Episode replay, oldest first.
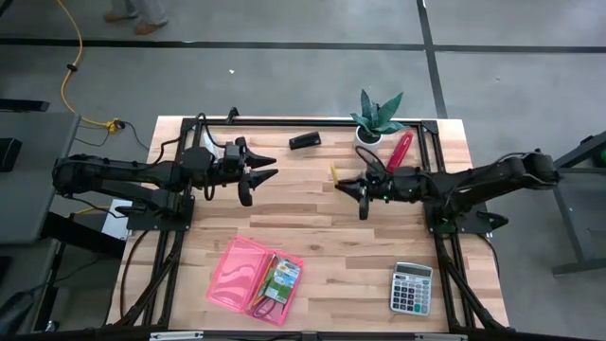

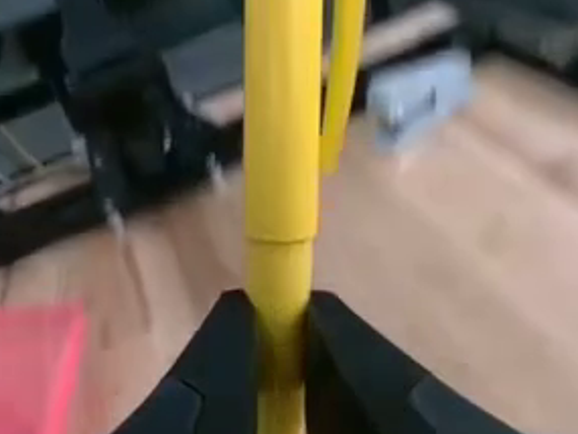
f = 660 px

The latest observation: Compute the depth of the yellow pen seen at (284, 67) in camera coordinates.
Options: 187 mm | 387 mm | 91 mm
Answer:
91 mm
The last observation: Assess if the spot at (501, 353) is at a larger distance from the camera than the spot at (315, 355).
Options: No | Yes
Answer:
Yes
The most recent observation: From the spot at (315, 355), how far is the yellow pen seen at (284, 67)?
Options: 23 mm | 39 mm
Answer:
39 mm
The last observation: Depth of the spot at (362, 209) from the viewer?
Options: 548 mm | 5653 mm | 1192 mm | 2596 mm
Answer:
548 mm
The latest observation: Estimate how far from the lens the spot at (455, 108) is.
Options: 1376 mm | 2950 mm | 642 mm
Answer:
642 mm
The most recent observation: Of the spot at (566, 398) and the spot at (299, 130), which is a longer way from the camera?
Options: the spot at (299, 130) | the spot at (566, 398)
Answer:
the spot at (566, 398)
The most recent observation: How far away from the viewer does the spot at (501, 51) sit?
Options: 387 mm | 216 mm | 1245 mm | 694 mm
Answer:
694 mm
